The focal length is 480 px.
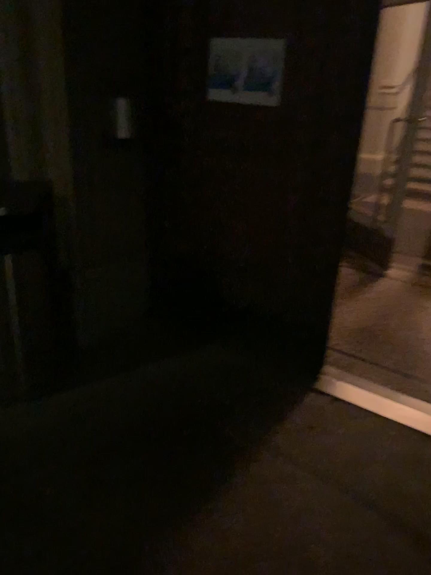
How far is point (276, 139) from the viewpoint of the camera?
2389 millimetres

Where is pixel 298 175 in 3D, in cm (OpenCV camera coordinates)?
(42, -52, 237)

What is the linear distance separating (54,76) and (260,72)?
100 cm

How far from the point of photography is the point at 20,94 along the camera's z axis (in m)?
2.37

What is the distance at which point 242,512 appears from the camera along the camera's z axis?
6.07 ft

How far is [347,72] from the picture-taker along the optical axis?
6.81 feet

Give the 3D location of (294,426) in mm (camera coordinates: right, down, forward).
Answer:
(384, 703, 2316)

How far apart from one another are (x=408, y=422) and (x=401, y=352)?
2.52 feet

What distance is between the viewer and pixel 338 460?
212cm

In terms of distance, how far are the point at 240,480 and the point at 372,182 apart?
2852 millimetres

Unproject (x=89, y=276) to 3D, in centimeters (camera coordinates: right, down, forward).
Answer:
(-74, -3, 285)

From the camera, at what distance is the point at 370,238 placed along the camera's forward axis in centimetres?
412

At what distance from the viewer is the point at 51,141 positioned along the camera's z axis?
2.43 meters

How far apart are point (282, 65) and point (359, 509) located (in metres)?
1.97

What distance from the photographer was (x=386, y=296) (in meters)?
3.81

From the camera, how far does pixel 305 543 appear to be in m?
1.75
